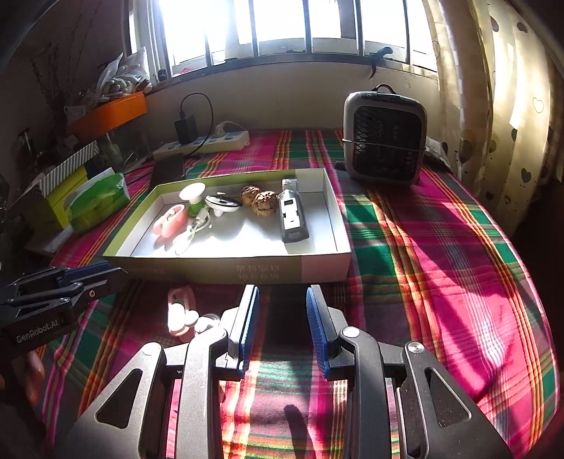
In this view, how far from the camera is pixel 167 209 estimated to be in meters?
0.290

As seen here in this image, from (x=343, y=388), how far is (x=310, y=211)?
0.190 m

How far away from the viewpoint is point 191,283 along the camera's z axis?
0.616 ft

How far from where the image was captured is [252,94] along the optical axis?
1.627ft

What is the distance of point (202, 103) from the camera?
51.6 centimetres

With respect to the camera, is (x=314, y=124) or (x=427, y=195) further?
(x=314, y=124)

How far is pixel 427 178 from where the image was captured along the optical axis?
311 mm

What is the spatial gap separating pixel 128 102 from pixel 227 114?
0.301m

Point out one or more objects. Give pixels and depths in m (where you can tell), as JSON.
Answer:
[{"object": "orange tray", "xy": [109, 113]}, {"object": "small grey heater", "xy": [384, 141], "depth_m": 0.246}]

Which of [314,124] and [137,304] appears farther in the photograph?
[314,124]

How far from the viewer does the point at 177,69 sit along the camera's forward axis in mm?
494

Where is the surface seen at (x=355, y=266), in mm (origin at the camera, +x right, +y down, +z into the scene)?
(69, 27, 189)

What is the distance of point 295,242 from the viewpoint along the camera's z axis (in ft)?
0.713

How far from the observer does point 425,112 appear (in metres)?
0.205

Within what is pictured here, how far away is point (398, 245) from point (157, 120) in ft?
2.384

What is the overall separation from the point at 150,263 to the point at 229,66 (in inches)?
22.01

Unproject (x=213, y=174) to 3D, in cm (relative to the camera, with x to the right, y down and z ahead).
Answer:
(-11.8, -11.0, 36.1)

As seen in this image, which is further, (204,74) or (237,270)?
(204,74)
